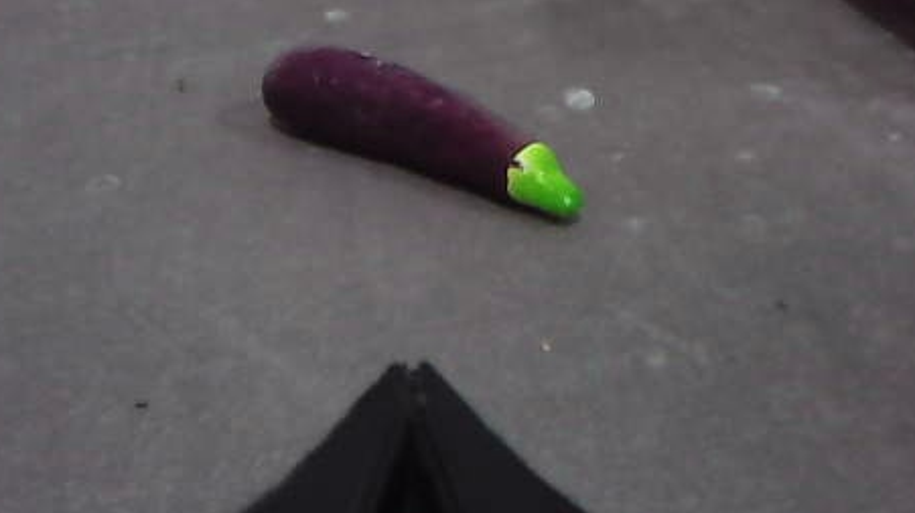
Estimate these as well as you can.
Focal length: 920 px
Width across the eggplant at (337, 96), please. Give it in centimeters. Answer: About 3.7 cm.
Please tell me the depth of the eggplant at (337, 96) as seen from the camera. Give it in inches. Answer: About 15.9 in.
